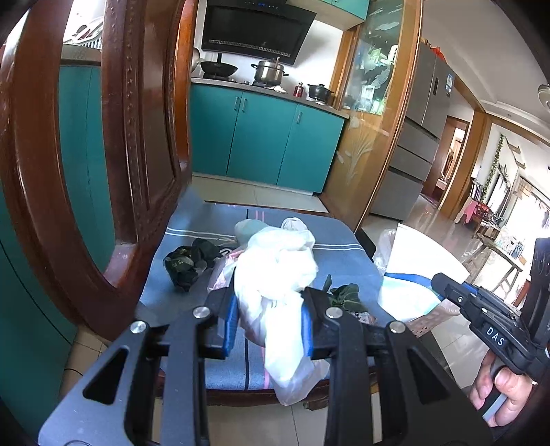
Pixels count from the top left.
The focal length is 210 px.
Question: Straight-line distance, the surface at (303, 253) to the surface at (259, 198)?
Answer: about 146.1 centimetres

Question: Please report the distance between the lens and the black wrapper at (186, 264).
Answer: about 25.3 centimetres

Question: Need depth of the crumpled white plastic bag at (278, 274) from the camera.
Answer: about 10.3 centimetres

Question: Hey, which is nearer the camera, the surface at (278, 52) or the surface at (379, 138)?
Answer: the surface at (379, 138)

